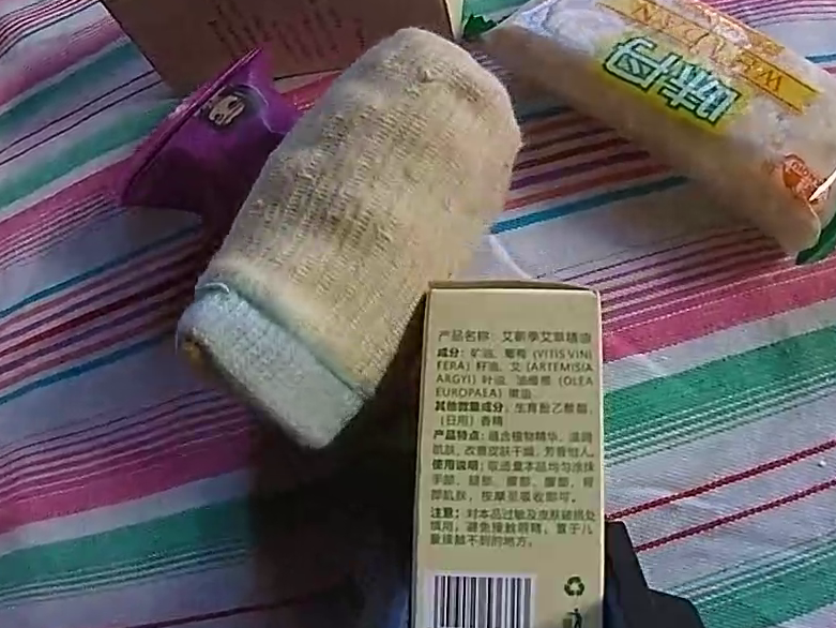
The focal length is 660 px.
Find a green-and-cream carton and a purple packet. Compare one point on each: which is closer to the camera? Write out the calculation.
Green-and-cream carton: at (510, 454), depth ~ 10.1 cm
Purple packet: at (210, 144), depth ~ 13.5 cm
Comparison: 10.1 < 13.5
Closer to the camera: green-and-cream carton
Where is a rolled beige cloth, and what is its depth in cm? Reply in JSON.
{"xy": [360, 229], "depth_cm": 10.1}
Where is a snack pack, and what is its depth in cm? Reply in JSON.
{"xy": [692, 101], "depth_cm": 13.5}
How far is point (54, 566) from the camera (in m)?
0.14
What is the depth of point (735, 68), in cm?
13.8
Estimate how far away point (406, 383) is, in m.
0.11
